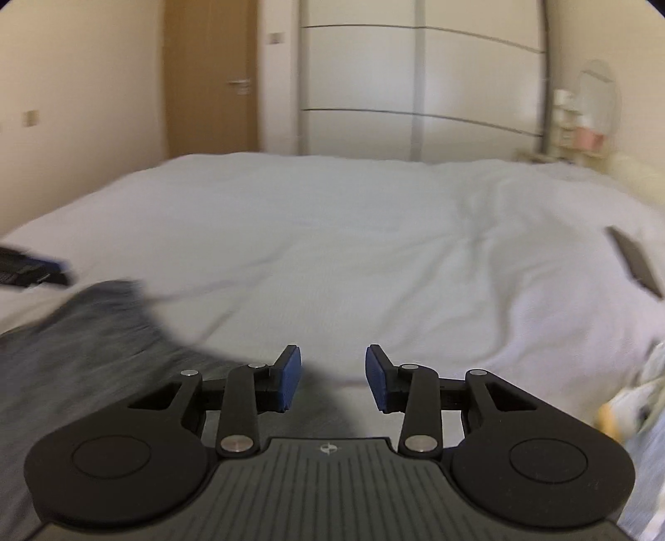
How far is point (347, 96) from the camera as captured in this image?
1761mm

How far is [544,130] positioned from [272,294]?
222.6cm

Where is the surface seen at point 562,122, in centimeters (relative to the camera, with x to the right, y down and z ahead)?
(147.2, -104.3, 136.3)

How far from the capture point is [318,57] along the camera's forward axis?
1647mm

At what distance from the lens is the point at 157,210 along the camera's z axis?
0.496 metres

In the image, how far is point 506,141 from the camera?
5.483ft

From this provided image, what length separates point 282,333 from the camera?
0.844ft

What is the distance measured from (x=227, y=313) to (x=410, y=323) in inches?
6.60

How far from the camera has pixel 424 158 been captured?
1.869 meters

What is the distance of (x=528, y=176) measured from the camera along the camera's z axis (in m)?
0.529

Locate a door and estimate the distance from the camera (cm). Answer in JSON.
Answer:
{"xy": [212, 83], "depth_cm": 178.0}

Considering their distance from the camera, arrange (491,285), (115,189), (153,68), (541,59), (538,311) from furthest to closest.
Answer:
1. (153,68)
2. (541,59)
3. (115,189)
4. (491,285)
5. (538,311)

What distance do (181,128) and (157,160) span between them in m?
0.308

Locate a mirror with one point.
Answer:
(596, 100)

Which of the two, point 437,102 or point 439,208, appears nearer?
point 439,208

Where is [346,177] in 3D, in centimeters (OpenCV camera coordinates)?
(3.2, -24.8, 68.0)

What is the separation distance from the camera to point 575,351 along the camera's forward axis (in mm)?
214

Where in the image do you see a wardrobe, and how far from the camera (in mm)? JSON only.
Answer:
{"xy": [415, 83], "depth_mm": 1626}

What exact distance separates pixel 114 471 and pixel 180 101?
8.570ft

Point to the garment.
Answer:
(83, 353)

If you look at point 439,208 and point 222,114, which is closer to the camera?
point 439,208
